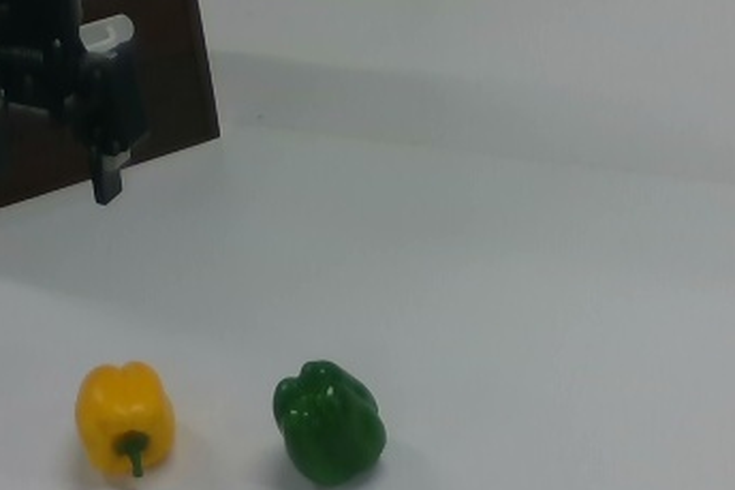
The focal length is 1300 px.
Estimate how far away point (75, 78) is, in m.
0.78
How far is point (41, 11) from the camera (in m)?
0.75
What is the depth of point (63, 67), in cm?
77.4
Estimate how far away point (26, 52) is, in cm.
78.2
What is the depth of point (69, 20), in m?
0.77
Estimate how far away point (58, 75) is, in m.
0.78
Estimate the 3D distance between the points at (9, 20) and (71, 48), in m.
0.04
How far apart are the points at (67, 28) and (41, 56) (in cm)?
2.5
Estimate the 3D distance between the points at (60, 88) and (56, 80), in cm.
0.6
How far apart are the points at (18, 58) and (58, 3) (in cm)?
5.2
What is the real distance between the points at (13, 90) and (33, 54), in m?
0.03
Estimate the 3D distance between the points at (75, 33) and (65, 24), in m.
0.01
